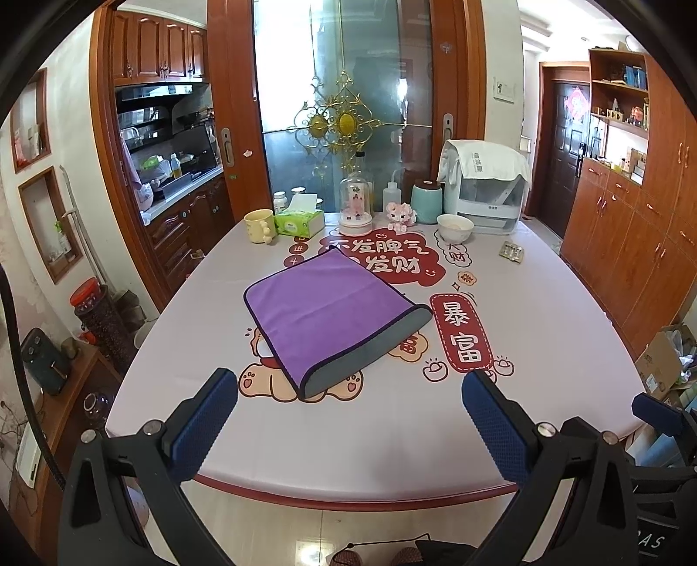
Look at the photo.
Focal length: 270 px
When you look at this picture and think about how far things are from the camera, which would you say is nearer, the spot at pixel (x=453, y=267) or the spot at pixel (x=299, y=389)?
the spot at pixel (x=299, y=389)

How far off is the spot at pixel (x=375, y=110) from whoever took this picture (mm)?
753 mm

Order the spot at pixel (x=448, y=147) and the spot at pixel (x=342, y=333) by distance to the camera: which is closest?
the spot at pixel (x=342, y=333)

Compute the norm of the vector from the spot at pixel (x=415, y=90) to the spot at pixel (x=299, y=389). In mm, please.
941 mm

